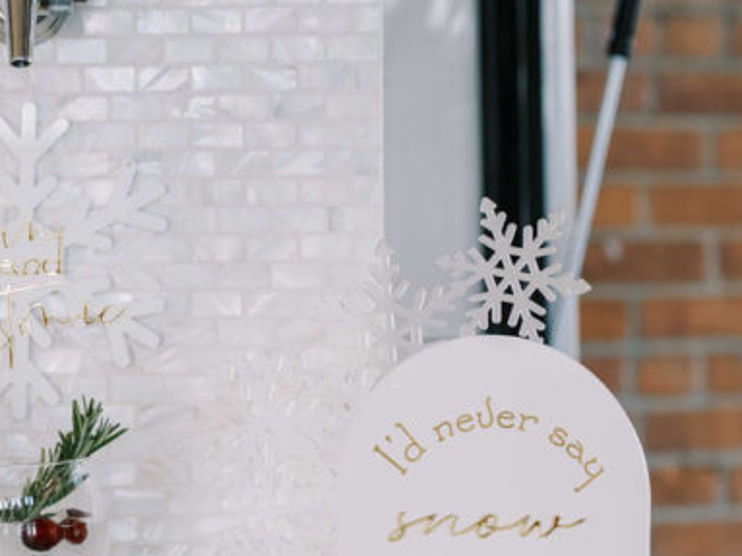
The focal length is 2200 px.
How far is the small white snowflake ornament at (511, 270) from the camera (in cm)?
137.9
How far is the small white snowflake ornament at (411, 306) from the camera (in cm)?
140.6
